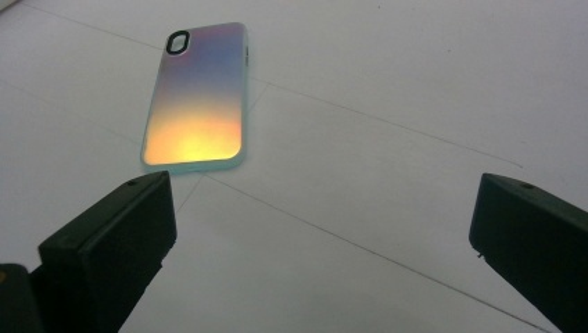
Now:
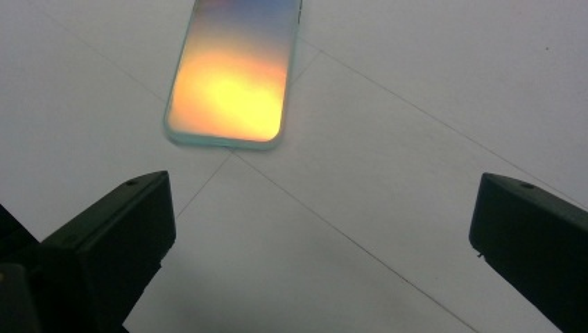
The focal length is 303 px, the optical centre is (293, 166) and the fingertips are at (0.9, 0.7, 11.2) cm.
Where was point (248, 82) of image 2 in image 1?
[210, 116]
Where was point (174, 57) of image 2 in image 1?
[146, 109]
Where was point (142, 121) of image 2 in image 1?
[121, 163]
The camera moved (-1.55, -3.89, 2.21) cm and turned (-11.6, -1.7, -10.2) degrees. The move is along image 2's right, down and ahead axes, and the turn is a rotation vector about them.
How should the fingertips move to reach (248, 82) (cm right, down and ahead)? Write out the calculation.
In image 1: (210, 116)
Lens distortion: small
With the camera's turn undone = (210, 116) rotated by (11.6, 1.7, 10.2) degrees = (231, 37)
Shift in y = 37 - 82 = -45 px
Pixels from centre = 37 - 166 = -129 px
Depth = (focal length × move down - pixels from centre × move ahead) / shift = (303 × (-3.89) - (-129) × 2.21) / (-45) = (-1178.67 - (-285.09)) / (-45) = -893.58 / (-45) = 19.9 cm
Right of the camera = (x - centre x) × depth / focal length = (248 - 293) × 19.9 / 303 = -3.0 cm
Down from the camera = (y - centre y) × depth / focal length = (82 - 166) × 19.9 / 303 = -5.5 cm
Offset = (right, down, depth) - fingertips = (-3.0, -5.5, 19.9) - (0.9, 0.7, 11.2) = (-3.9, -6.2, 8.7) cm
Is that point where the fingertips would close? no
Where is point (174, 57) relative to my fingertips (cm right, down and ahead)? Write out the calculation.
In image 1: (146, 109)
Lens distortion: small
With the camera's turn undone = (146, 109) rotated by (11.6, 1.7, 10.2) degrees = (166, 17)
Shift in y = 17 - 57 = -40 px
Pixels from centre = 17 - 166 = -149 px
Depth = (focal length × move down - pixels from centre × move ahead) / shift = (303 × (-3.89) - (-149) × 2.21) / (-40) = (-1178.67 - (-329.29)) / (-40) = -849.38 / (-40) = 21.2 cm
Right of the camera = (x - centre x) × depth / focal length = (174 - 293) × 21.2 / 303 = -8.3 cm
Down from the camera = (y - centre y) × depth / focal length = (57 - 166) × 21.2 / 303 = -7.6 cm
Offset = (right, down, depth) - fingertips = (-8.3, -7.6, 21.2) - (0.9, 0.7, 11.2) = (-9.2, -8.3, 10.0) cm
Is that point where the fingertips would close? no
